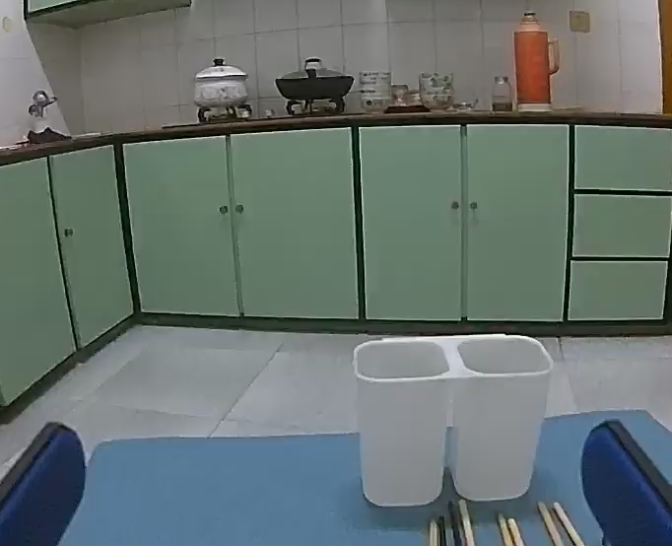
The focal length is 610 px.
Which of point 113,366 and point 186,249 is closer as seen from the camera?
point 113,366

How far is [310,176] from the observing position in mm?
2098

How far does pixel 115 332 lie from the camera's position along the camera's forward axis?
2284mm

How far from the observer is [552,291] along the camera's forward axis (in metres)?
2.019

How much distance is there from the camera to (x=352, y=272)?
7.104ft

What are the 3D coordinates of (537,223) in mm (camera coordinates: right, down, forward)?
(680, -166, 1966)

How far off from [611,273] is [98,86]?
8.068 feet

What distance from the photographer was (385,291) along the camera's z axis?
2.157 meters

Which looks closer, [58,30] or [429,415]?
[429,415]

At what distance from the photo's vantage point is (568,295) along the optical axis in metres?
2.011

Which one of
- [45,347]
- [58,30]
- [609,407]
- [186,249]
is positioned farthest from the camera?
[58,30]

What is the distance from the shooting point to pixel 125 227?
230.5cm

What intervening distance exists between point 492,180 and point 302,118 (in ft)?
2.242

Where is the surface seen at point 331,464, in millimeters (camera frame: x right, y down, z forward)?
(-4, 175, 535)

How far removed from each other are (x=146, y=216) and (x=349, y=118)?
88.1cm

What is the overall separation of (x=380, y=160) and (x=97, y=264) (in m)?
1.094

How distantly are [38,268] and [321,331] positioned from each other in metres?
1.046

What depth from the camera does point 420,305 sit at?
84.36 inches

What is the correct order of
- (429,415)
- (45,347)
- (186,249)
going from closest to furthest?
(429,415)
(45,347)
(186,249)

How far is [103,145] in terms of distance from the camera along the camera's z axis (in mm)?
2146

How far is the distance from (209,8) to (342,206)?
1.218 metres

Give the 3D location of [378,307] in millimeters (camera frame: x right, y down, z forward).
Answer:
(154, 122, 2180)

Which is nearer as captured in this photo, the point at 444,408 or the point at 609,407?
the point at 444,408
